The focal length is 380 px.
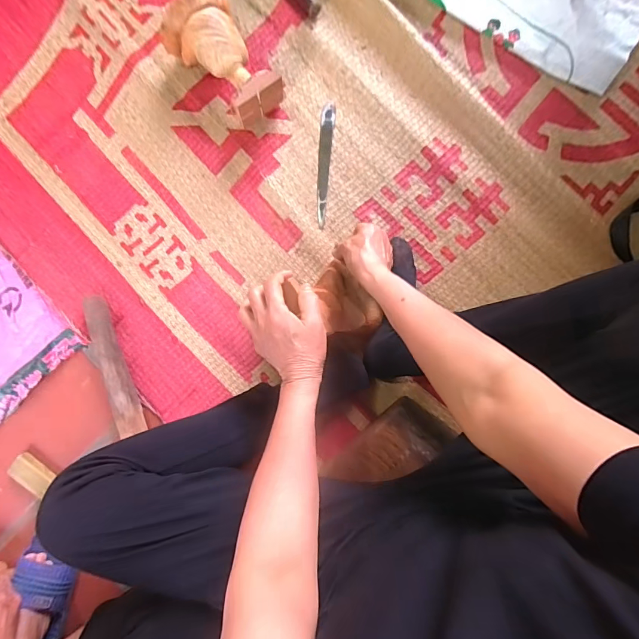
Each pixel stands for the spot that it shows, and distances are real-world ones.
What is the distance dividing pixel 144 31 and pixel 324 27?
29.1 centimetres

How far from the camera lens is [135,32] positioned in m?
0.65

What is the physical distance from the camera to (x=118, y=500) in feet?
1.30

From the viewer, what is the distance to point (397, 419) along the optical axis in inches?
22.37

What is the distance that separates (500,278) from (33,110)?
0.80 meters

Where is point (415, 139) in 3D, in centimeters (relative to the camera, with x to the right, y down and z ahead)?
(15.0, -27.9, 61.7)

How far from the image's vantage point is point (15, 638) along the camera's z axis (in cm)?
54.8

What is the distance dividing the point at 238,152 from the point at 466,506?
0.59 m

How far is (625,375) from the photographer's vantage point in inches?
14.41

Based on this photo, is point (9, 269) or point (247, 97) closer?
point (247, 97)

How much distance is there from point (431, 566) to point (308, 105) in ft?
2.11

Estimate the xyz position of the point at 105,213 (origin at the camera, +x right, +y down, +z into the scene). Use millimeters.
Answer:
(-347, -169, 638)

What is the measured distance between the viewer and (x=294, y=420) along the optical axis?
1.352 feet

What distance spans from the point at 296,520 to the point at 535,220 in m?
0.56

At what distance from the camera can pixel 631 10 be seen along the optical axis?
565mm

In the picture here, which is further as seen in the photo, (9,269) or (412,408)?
(9,269)

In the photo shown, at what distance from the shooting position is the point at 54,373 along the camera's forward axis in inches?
25.47

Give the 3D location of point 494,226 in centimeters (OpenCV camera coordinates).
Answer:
(27.7, -14.4, 61.2)

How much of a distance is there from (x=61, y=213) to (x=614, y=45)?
86.2cm

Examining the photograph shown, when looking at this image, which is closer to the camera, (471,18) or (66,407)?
(471,18)

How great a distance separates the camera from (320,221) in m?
0.64
